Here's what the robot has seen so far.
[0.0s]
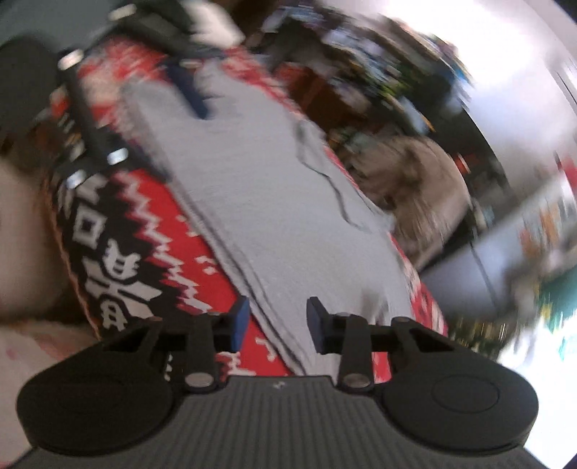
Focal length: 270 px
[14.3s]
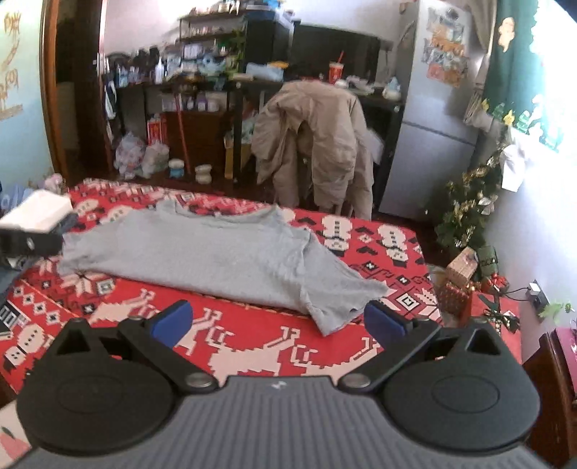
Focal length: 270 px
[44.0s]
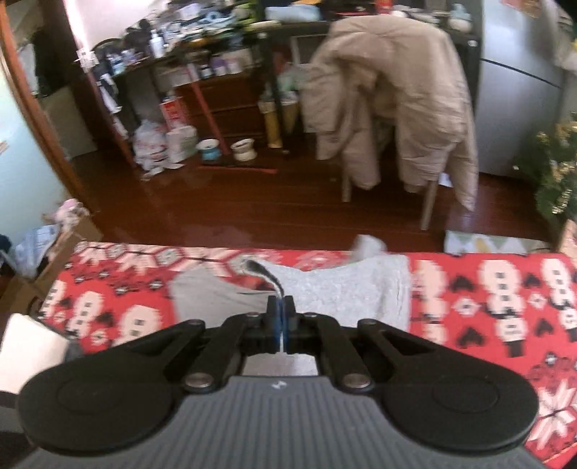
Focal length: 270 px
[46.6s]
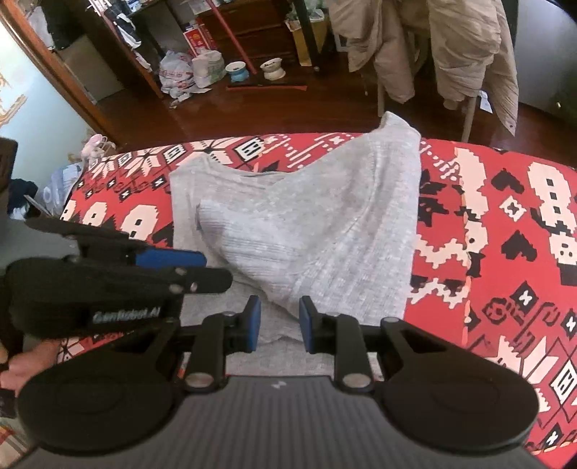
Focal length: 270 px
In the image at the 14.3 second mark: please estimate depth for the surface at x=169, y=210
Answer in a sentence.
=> The image puts the surface at x=169, y=210 at a depth of 540 mm.
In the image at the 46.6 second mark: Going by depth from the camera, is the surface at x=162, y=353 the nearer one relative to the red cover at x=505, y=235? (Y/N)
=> Y
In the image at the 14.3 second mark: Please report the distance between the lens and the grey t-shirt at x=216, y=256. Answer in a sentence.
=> The distance from the camera to the grey t-shirt at x=216, y=256 is 451 mm.
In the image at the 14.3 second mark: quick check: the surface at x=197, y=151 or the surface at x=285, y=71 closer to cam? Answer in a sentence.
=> Depth-wise, of the surface at x=197, y=151 and the surface at x=285, y=71, the nearer is the surface at x=285, y=71.
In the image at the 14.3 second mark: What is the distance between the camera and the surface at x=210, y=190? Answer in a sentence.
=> The camera is separated from the surface at x=210, y=190 by 1707 mm.
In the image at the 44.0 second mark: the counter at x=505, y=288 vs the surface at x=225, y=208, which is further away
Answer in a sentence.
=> When the counter at x=505, y=288 and the surface at x=225, y=208 are compared by camera distance, the farther is the surface at x=225, y=208.
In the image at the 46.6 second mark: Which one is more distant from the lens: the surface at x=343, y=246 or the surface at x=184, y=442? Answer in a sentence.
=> When the surface at x=343, y=246 and the surface at x=184, y=442 are compared by camera distance, the farther is the surface at x=343, y=246.
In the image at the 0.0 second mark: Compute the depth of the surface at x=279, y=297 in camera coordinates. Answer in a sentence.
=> The surface at x=279, y=297 has a depth from the camera of 220 mm.
